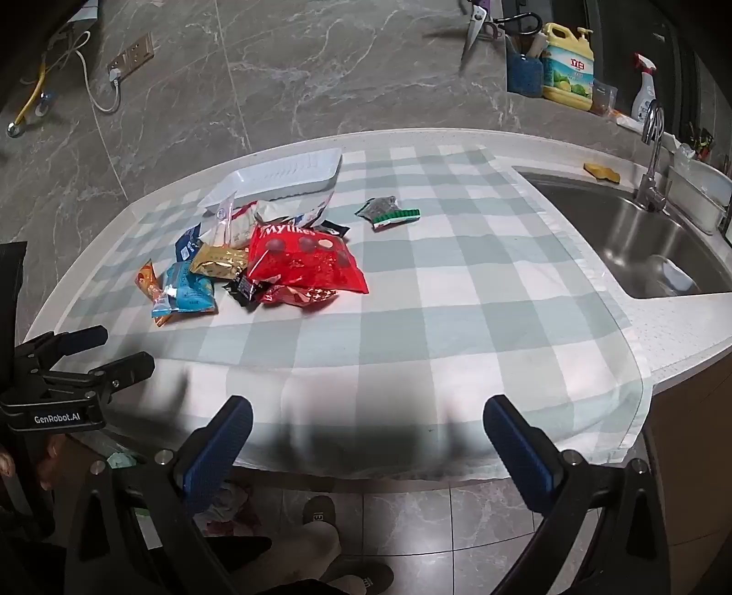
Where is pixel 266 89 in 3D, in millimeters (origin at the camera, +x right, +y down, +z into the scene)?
(-215, -486, 428)

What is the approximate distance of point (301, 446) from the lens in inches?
7.03

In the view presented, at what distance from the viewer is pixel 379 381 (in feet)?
0.65

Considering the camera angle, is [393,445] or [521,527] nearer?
[393,445]

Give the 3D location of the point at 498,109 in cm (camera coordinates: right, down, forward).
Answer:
(29.7, -46.0, 44.6)

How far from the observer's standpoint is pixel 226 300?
27.9 centimetres

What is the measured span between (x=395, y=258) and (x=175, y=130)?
66.8cm

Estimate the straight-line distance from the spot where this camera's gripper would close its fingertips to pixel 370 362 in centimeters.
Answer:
8.0

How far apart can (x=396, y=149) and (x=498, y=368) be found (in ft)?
1.74

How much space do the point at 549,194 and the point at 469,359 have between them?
1.878ft

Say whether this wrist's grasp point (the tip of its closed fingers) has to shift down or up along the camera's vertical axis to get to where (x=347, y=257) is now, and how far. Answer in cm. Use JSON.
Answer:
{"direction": "up", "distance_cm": 8.9}

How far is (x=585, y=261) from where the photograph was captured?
0.25 m

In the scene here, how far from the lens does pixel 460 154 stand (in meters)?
0.49

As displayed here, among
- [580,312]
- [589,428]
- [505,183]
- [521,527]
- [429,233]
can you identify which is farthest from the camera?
[521,527]

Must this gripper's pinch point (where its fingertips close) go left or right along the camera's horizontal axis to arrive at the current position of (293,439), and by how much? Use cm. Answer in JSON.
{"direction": "left", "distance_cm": 5.2}

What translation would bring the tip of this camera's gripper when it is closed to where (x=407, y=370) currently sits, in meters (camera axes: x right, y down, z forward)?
(0.030, 0.004, 0.072)

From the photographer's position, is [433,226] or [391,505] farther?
[391,505]

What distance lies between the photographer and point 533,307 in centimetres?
22.0

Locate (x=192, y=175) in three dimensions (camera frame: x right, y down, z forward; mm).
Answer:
(-457, -370, 567)

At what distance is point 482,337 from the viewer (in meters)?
0.21

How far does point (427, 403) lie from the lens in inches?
7.13

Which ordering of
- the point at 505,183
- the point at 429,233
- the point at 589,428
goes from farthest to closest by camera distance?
the point at 505,183, the point at 429,233, the point at 589,428

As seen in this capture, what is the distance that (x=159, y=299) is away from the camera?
9.65 inches

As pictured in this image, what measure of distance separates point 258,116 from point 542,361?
68.0 cm

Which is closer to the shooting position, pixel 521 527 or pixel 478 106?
pixel 478 106

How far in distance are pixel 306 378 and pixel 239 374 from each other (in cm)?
5.7

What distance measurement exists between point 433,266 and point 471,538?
97.3 cm
